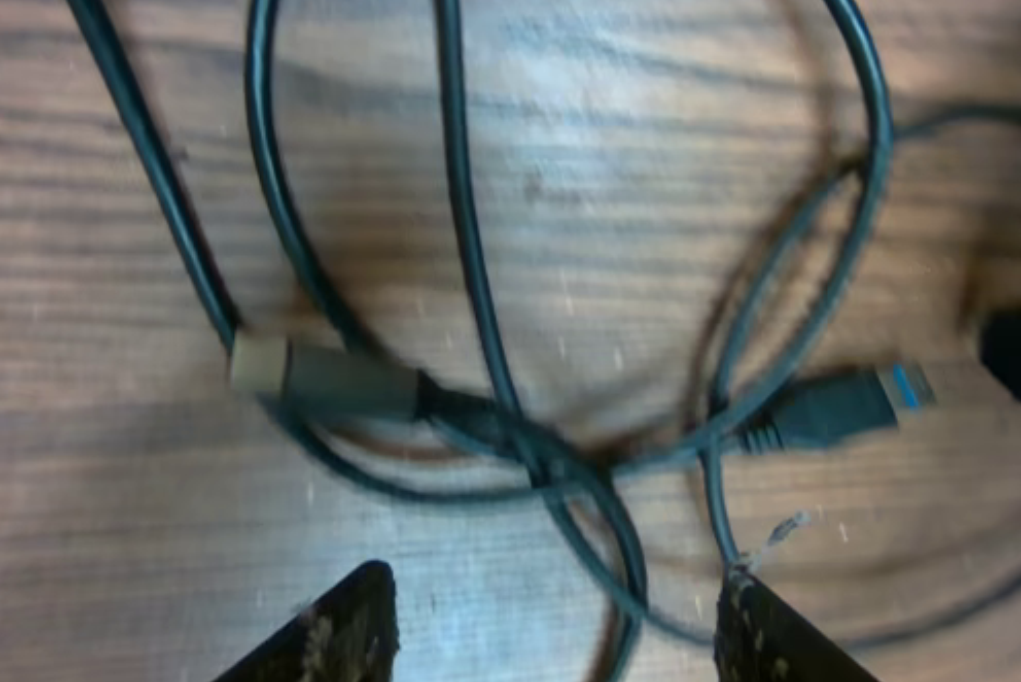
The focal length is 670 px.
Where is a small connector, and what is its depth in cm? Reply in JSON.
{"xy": [836, 406], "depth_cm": 15.4}
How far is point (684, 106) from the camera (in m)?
0.14
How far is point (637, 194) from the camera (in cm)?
14.2
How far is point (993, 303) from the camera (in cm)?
16.7
